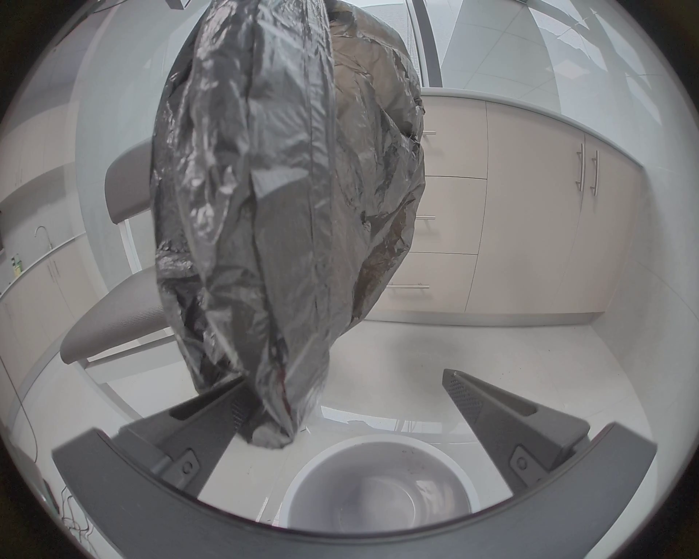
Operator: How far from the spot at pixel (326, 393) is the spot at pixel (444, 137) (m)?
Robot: approx. 0.789 m
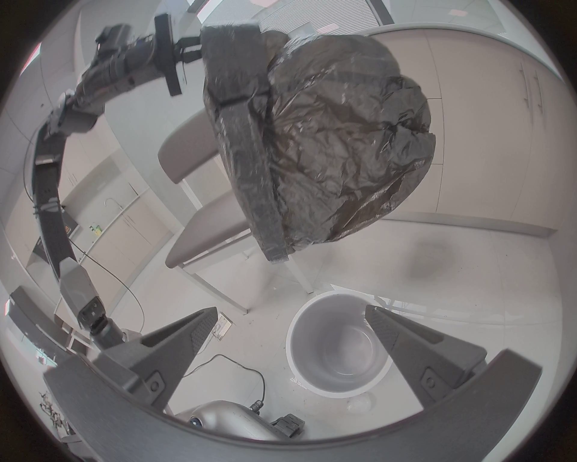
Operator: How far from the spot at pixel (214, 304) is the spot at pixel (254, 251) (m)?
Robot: approx. 0.417 m
